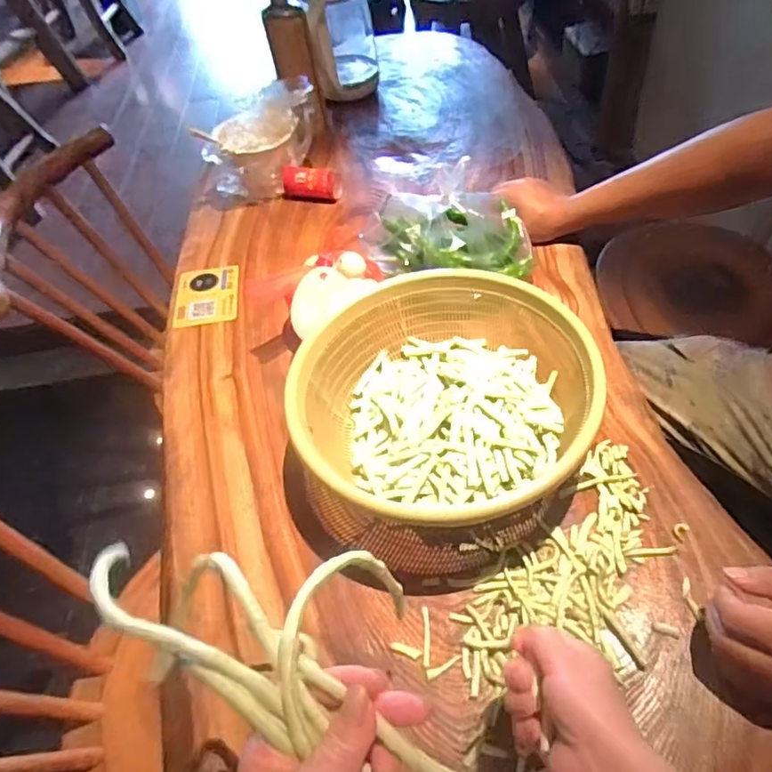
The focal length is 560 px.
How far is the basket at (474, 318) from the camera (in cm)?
62.0
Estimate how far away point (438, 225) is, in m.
0.724
